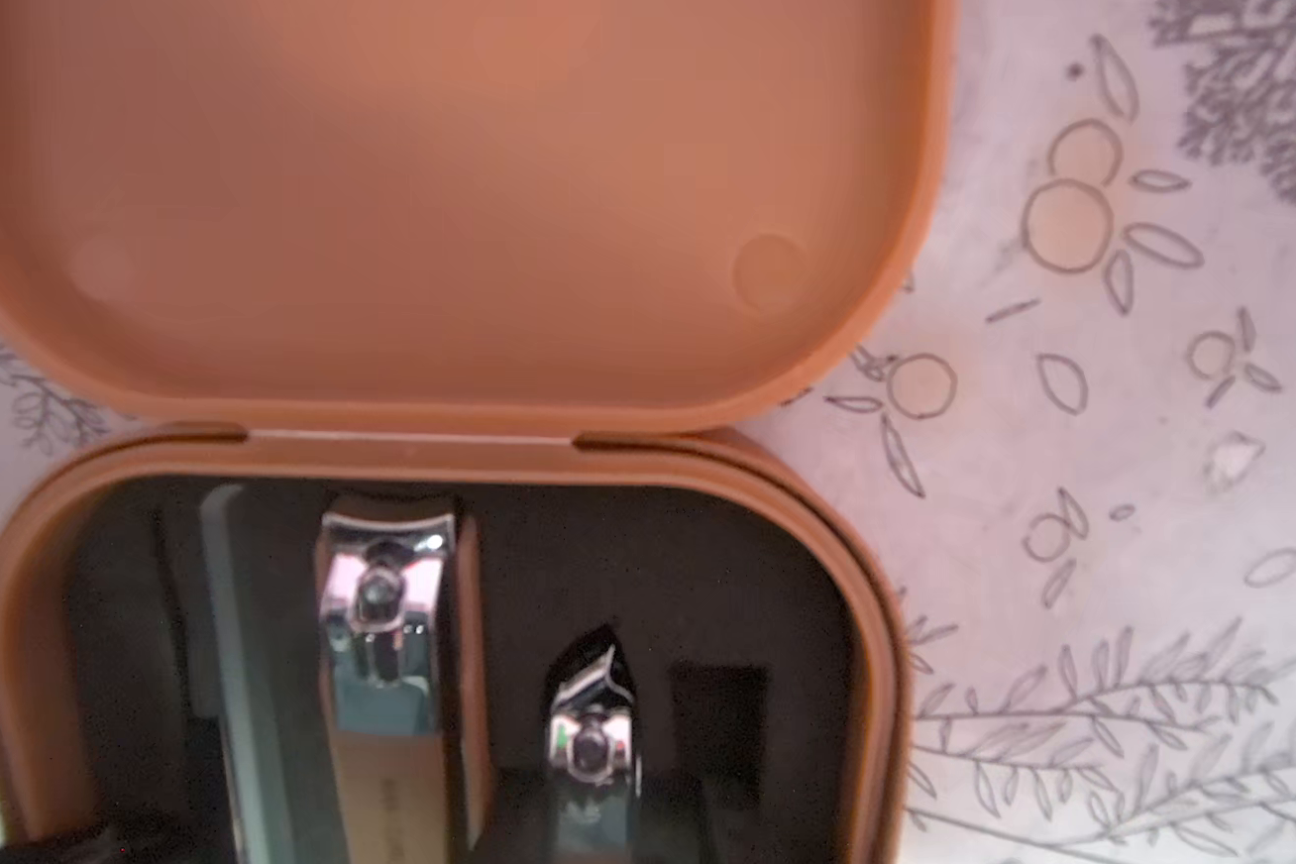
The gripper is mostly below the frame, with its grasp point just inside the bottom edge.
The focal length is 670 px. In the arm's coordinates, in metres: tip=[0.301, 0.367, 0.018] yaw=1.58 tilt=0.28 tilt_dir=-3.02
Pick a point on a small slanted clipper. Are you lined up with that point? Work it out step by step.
Small slanted clipper: pixel (594, 713)
Going straight down, the gripper lands at: (625, 826)
Error right in the image ~ -0.004 m
Error up in the image ~ 0.019 m
Image right, in the arm's axes = (cos(yaw), sin(yaw)) = (cos(1.58), sin(1.58)) = (-0.009, 1.000)
Image up, in the arm's axes = (-sin(yaw), cos(yaw)) = (-1.000, -0.009)
Move = error right * image right + error up * image up = -0.004 * (-0.009, 1.000) + 0.019 * (-1.000, -0.009) = (-0.019, -0.004) m
Goal = tip + move = (0.301, 0.367) + (-0.019, -0.004) = (0.282, 0.363) m
Length of the move = sqrt((-0.019)**2 + (-0.004)**2) = 0.019 m
Lined up (within 0.02 m)? 0.019 < 0.02, so yes
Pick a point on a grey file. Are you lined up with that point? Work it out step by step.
Grey file: pixel (239, 684)
Going straight down, the gripper lands at: (625, 826)
Error right in the image ~ -0.053 m
Error up in the image ~ 0.020 m
Image right, in the arm's axes = (cos(yaw), sin(yaw)) = (cos(1.58), sin(1.58)) = (-0.009, 1.000)
Image up, in the arm's axes = (-sin(yaw), cos(yaw)) = (-1.000, -0.009)
Move = error right * image right + error up * image up = -0.053 * (-0.009, 1.000) + 0.020 * (-1.000, -0.009) = (-0.020, -0.053) m
Goal = tip + move = (0.301, 0.367) + (-0.020, -0.053) = (0.281, 0.314) m
Length of the move = sqrt((-0.020)**2 + (-0.053)**2) = 0.057 m
Lined up (within 0.02 m)? 0.057 >= 0.02, so no
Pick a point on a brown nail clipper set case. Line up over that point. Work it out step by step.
Brown nail clipper set case: pixel (442, 481)
Going straight down, the gripper lands at: (625, 826)
Error right in the image ~ -0.024 m
Error up in the image ~ 0.047 m
Image right, in the arm's axes = (cos(yaw), sin(yaw)) = (cos(1.58), sin(1.58)) = (-0.009, 1.000)
Image up, in the arm's axes = (-sin(yaw), cos(yaw)) = (-1.000, -0.009)
Move = error right * image right + error up * image up = -0.024 * (-0.009, 1.000) + 0.047 * (-1.000, -0.009) = (-0.047, -0.024) m
Goal = tip + move = (0.301, 0.367) + (-0.047, -0.024) = (0.254, 0.343) m
Length of the move = sqrt((-0.047)**2 + (-0.024)**2) = 0.053 m
Lined up before moving (within 0.02 m)? 0.053 >= 0.02, so no
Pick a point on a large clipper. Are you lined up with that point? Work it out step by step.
Large clipper: pixel (392, 642)
Going straight down, the gripper lands at: (625, 826)
Error right in the image ~ -0.029 m
Error up in the image ~ 0.029 m
Image right, in the arm's axes = (cos(yaw), sin(yaw)) = (cos(1.58), sin(1.58)) = (-0.009, 1.000)
Image up, in the arm's axes = (-sin(yaw), cos(yaw)) = (-1.000, -0.009)
Move = error right * image right + error up * image up = -0.029 * (-0.009, 1.000) + 0.029 * (-1.000, -0.009) = (-0.029, -0.029) m
Goal = tip + move = (0.301, 0.367) + (-0.029, -0.029) = (0.272, 0.338) m
Length of the move = sqrt((-0.029)**2 + (-0.029)**2) = 0.041 m
Lined up (within 0.02 m)? 0.041 >= 0.02, so no
